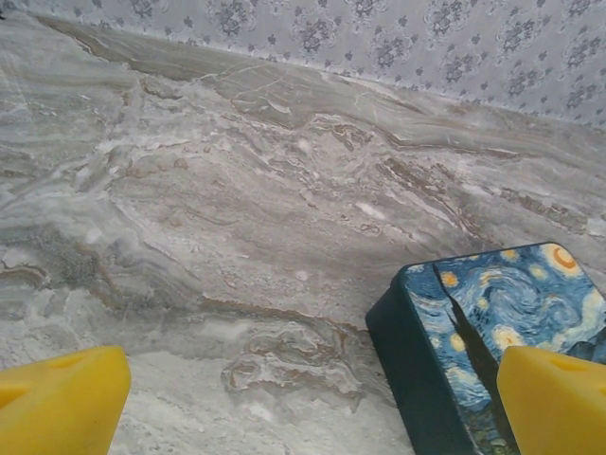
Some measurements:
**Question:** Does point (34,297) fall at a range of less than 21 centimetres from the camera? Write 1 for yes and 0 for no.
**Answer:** 0

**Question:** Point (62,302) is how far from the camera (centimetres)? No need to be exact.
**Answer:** ~27 centimetres.

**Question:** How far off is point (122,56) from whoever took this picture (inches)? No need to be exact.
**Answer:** ~18 inches.

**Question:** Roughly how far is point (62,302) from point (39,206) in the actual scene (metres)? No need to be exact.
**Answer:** ~0.10 metres.

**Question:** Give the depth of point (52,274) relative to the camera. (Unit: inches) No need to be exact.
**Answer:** ~11 inches.

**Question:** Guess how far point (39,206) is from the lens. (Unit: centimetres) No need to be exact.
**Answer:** ~31 centimetres.

